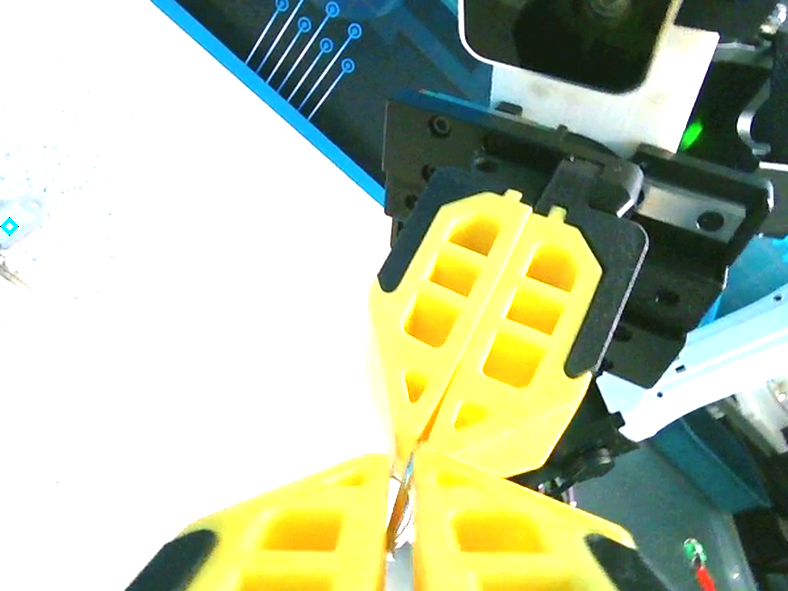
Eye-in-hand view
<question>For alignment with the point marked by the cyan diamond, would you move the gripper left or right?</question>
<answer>I'm going with left.</answer>
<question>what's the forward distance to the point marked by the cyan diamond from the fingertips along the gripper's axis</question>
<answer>Looks like 252 mm.</answer>
